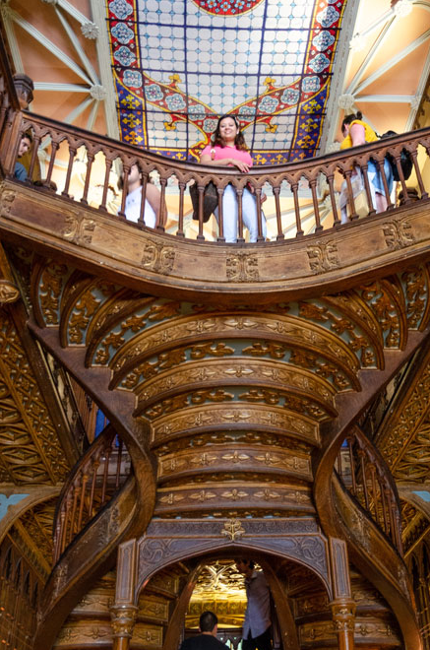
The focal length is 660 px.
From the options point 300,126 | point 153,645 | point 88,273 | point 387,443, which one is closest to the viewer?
point 88,273

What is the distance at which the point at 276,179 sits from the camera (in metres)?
4.88

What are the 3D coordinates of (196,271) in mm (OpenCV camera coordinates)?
(-124, -358, 4467)

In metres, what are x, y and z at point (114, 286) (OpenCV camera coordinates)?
(-0.68, -0.26, 4.57)

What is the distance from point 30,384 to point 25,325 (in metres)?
1.04

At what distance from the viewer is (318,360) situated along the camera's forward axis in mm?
4843

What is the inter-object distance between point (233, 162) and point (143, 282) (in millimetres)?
1621

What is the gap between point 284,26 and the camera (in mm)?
8244

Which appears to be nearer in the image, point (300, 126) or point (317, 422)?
point (317, 422)

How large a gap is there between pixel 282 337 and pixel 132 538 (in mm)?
2051

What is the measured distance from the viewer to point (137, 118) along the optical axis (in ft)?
30.4

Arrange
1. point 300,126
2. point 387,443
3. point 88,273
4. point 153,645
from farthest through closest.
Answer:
point 300,126 → point 387,443 → point 153,645 → point 88,273

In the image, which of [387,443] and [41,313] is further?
[387,443]

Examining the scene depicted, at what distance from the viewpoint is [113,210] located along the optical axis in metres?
8.83

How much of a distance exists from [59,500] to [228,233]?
2.58 meters

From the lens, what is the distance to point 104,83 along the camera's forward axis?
8627mm

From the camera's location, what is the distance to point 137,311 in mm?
4658

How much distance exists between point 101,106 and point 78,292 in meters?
5.13

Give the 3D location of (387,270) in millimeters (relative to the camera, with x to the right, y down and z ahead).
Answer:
(1140, -360, 4358)

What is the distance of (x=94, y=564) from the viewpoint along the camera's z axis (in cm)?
504

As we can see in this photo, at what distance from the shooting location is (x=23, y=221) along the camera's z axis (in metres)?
4.21

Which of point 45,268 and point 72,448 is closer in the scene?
point 45,268

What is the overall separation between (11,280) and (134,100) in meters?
5.24
